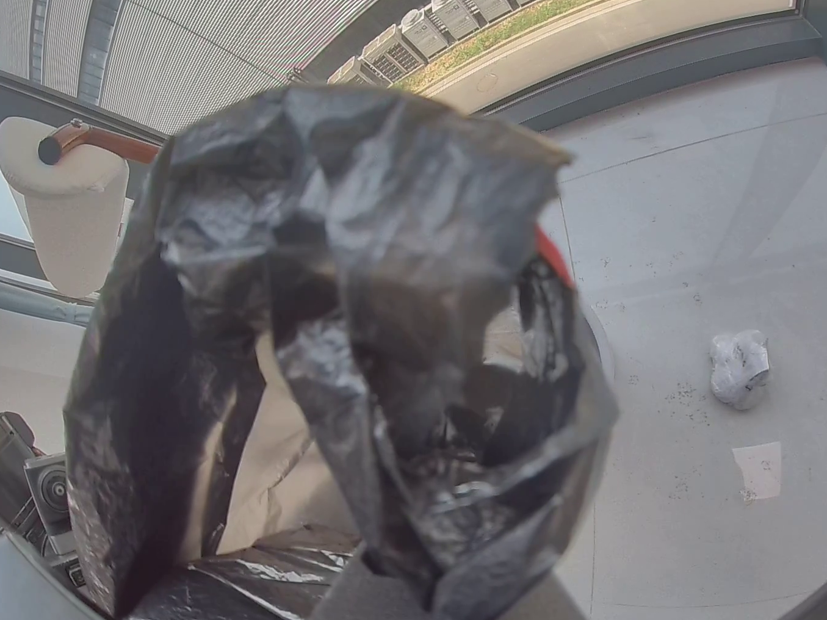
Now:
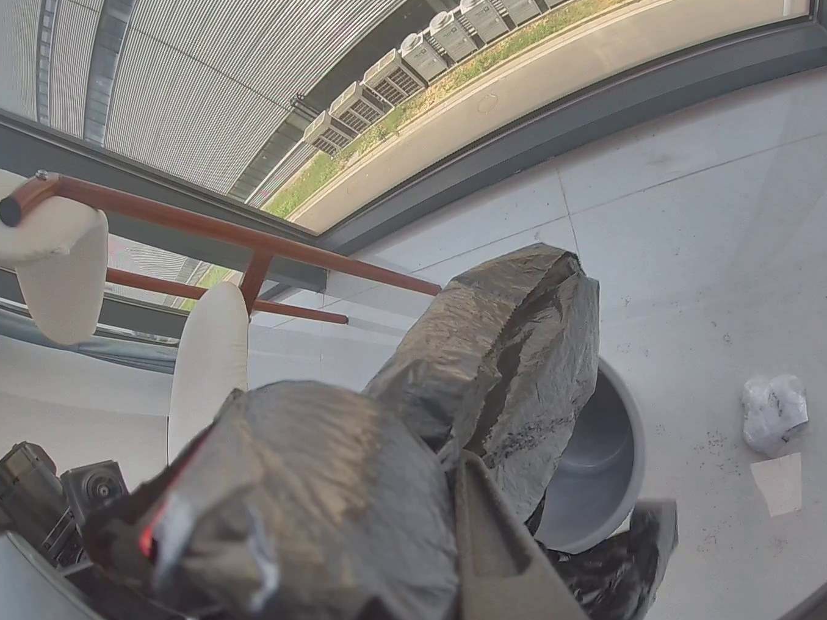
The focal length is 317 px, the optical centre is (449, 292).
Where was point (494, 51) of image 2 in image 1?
[496, 30]
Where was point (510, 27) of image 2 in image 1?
[513, 7]
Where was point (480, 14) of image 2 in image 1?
out of view
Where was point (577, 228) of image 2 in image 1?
[564, 196]
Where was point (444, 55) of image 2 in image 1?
[445, 32]
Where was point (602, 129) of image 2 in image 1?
[591, 105]
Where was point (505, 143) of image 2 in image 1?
[500, 116]
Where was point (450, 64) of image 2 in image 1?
[450, 42]
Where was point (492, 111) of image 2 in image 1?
[490, 85]
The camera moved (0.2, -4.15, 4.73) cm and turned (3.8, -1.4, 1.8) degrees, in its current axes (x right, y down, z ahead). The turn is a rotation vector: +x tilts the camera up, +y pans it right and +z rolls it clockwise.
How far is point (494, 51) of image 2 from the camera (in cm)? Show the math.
Same point in image 1: (496, 30)
Lens distortion: too large to triangulate
Depth ≈ 48.1 cm
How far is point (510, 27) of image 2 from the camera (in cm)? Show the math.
Same point in image 1: (513, 7)
Lens distortion: too large to triangulate
Depth ≈ 44.9 cm
